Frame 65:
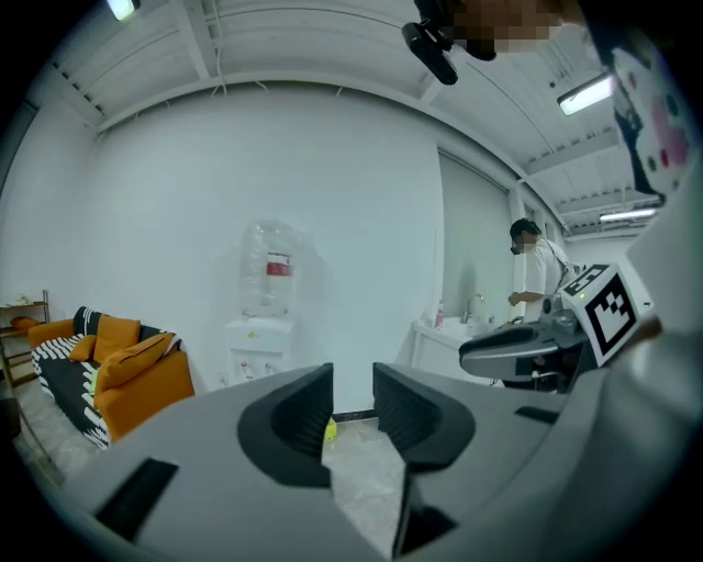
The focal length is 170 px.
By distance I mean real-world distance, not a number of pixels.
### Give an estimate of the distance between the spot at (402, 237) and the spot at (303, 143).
98.1 cm

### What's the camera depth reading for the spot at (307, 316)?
98.2 cm

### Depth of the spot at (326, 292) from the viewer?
100.6 cm

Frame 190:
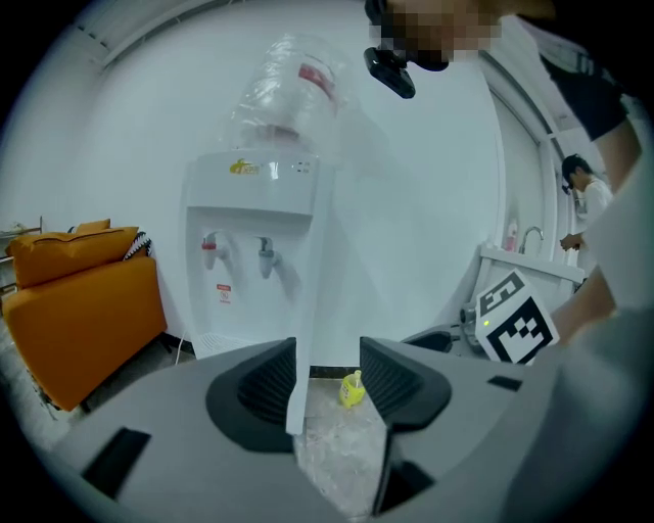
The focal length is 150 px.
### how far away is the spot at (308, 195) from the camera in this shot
23.4 cm

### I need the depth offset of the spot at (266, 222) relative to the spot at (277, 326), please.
-4.3 cm

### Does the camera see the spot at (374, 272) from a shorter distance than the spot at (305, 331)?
no

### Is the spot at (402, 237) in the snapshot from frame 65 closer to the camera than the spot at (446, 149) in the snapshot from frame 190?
no

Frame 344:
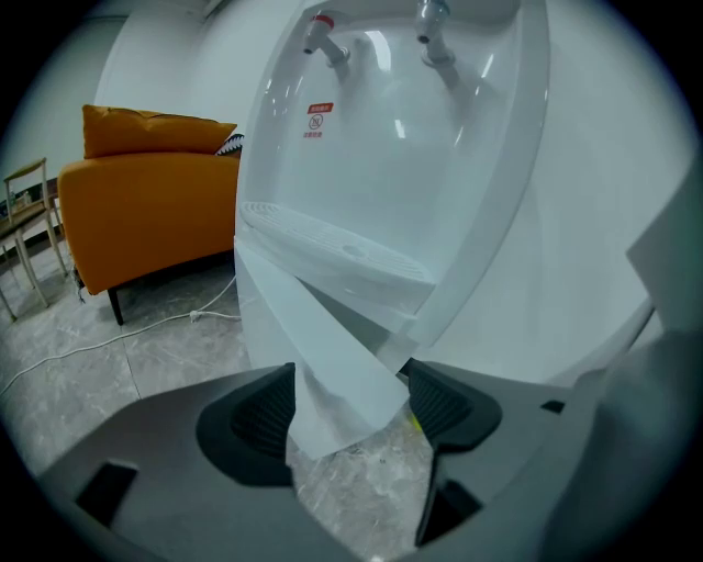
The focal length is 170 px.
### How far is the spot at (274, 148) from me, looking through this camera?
16.7 cm

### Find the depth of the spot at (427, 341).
13.5 cm

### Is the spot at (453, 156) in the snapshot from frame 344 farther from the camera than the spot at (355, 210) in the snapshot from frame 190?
no

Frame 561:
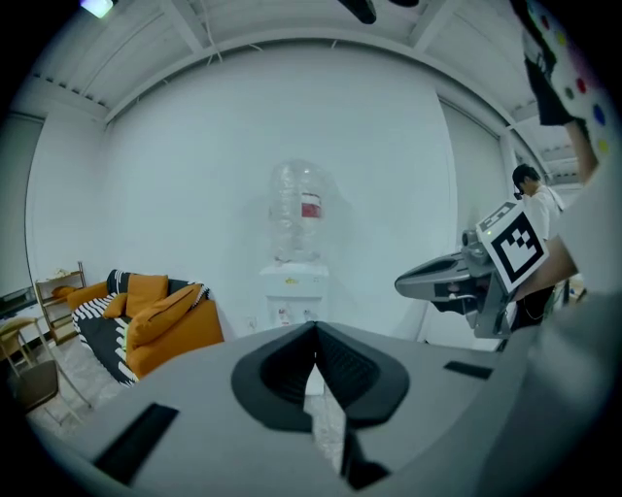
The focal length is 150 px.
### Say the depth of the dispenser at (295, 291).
60.6 cm

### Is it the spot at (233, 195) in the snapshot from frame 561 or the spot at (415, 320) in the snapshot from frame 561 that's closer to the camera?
the spot at (233, 195) in the snapshot from frame 561

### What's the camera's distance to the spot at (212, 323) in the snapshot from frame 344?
48.8 cm

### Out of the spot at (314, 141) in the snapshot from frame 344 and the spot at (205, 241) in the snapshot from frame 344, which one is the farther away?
the spot at (205, 241) in the snapshot from frame 344

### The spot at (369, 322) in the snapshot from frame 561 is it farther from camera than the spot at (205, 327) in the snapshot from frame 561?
yes

